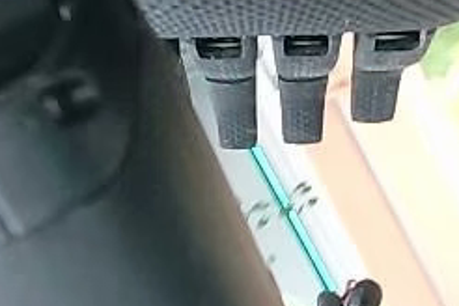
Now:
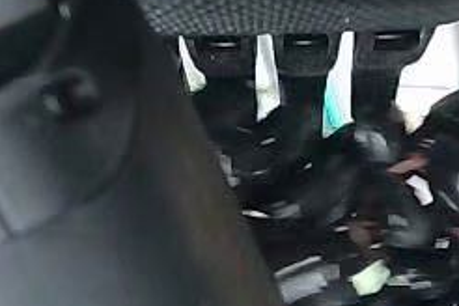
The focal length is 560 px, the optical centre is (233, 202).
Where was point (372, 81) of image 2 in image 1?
on the gripper
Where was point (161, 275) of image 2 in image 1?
on the gripper
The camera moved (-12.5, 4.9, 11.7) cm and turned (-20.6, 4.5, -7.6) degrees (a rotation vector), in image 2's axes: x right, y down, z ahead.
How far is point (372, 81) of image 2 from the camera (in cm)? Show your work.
Match in image 1: it moves with the camera, so can't triangulate
Depth by eye ≈ 14.6 cm
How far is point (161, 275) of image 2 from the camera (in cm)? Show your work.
Match in image 1: it moves with the camera, so can't triangulate
Depth by eye ≈ 6.4 cm
